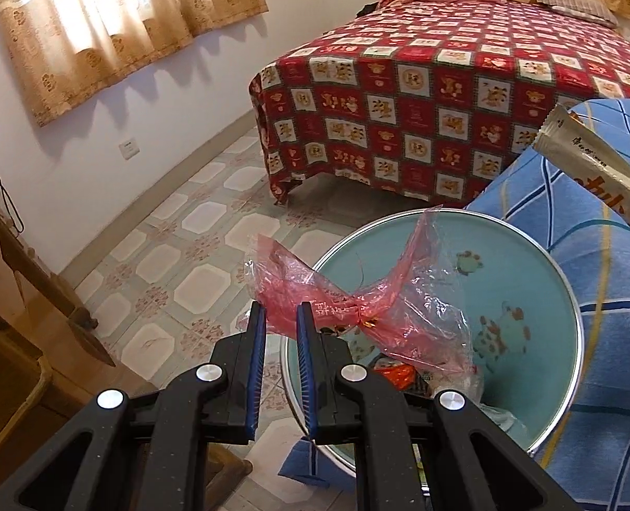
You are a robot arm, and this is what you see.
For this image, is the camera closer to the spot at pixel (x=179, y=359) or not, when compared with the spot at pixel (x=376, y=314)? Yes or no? no
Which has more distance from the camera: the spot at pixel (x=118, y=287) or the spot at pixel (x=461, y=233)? the spot at pixel (x=118, y=287)
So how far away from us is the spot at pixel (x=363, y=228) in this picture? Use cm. 26.9 centimetres
